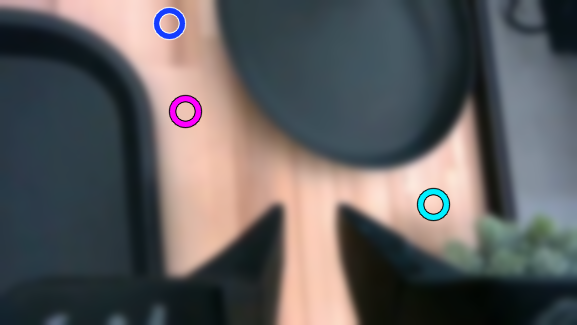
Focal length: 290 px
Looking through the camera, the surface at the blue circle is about 8.8 in away.
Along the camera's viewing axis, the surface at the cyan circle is 11.8 in out.
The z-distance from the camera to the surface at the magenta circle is 8.7 in.
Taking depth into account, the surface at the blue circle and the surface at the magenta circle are 2.7 in apart.
